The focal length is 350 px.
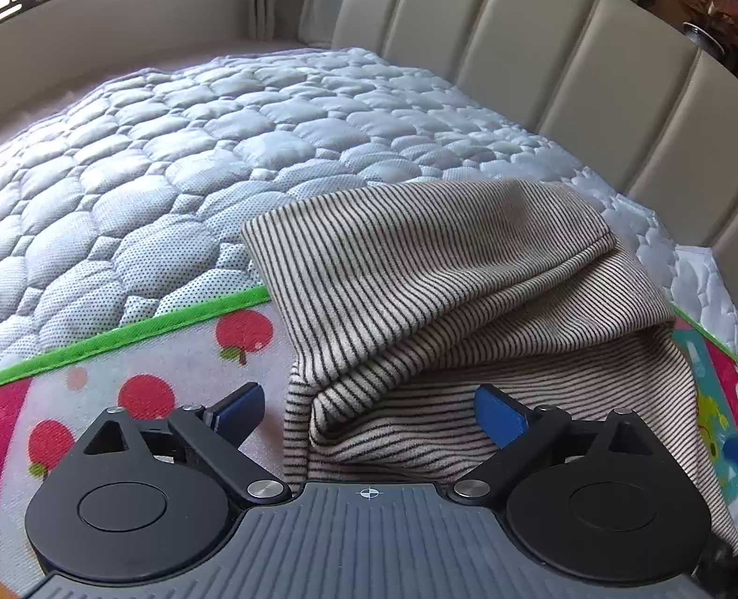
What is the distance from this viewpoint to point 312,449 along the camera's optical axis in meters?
0.131

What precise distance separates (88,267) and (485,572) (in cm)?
25.2

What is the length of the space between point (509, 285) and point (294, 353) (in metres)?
0.122

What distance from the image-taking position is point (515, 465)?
6.7cm

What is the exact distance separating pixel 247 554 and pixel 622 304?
261mm

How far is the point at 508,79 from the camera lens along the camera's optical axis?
1.614 ft

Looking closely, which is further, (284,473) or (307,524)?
(284,473)

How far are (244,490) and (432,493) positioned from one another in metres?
0.038

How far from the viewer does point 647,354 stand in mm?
204

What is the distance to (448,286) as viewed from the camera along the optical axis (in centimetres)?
16.5

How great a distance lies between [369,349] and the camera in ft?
0.452

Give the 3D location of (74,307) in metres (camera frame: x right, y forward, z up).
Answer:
(-0.177, 0.156, -0.004)

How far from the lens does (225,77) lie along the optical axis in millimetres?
403

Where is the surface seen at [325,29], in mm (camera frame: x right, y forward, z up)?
(-168, 1055, 1044)

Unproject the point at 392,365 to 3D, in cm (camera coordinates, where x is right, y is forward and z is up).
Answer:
(0.9, 14.0, -2.7)

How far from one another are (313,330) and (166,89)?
467mm

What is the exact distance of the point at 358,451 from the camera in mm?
126

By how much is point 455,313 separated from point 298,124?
288 mm

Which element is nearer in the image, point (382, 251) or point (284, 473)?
point (284, 473)

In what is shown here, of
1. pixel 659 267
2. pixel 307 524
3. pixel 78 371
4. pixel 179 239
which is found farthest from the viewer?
pixel 659 267

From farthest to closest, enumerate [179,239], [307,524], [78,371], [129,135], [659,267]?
[659,267] > [129,135] > [179,239] > [78,371] > [307,524]

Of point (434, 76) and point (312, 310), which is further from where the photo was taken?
point (434, 76)

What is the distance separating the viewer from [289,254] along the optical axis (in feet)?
0.549
